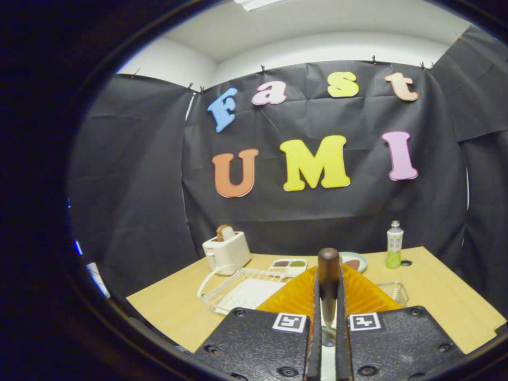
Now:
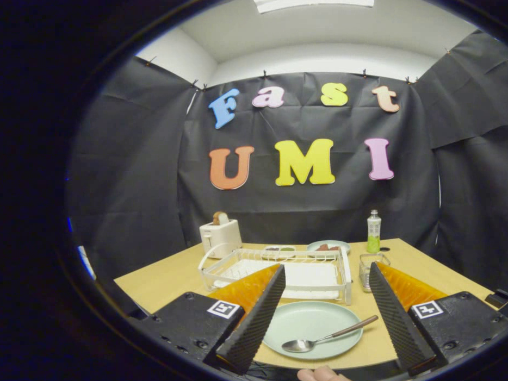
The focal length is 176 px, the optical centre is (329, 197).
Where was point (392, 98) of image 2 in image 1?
[409, 85]
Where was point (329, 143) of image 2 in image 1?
[341, 140]
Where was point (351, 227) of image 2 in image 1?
[369, 235]
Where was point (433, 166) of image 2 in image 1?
[461, 162]
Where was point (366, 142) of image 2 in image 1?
[383, 136]
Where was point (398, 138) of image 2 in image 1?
[420, 130]
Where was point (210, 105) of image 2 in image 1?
[209, 107]
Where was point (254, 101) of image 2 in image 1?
[254, 99]
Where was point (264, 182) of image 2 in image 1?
[271, 188]
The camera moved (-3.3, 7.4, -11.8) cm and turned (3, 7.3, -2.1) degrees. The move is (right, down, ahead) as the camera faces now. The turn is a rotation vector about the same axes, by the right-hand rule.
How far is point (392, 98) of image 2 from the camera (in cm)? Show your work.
In image 1: (409, 85)
Lens distortion: too large to triangulate
Depth ≈ 102.0 cm
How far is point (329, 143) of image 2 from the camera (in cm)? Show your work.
In image 1: (341, 140)
Lens distortion: too large to triangulate
Depth ≈ 98.3 cm
